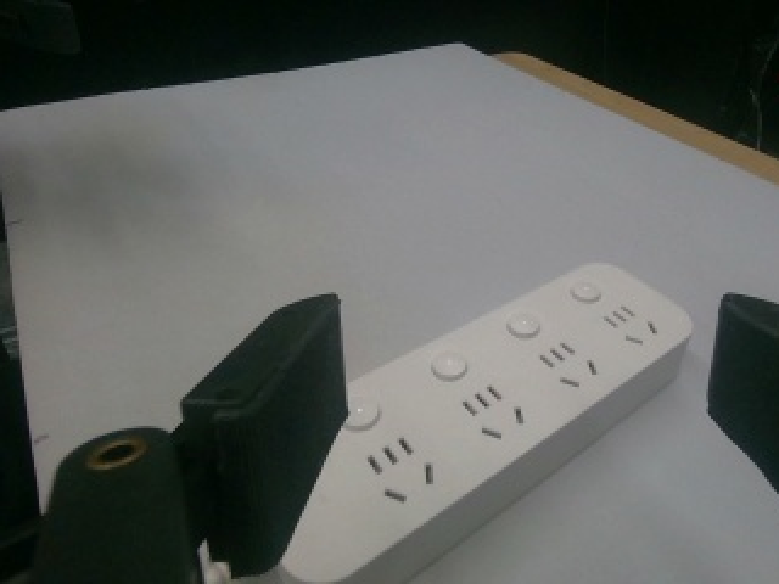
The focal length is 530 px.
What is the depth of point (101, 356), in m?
0.25
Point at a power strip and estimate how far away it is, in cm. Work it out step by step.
Pixel: (505, 402)
Edges: (414, 351), (520, 493)
Apparent span = √((520 − 414)² + (493 − 351)²) = 177 px
Actual span ≈ 7.1 cm
Depth = focal length × actual span / apparent span = 530 × 7.1 / 177 = 21.3 cm
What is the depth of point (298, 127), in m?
0.46
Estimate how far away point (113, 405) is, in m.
0.23
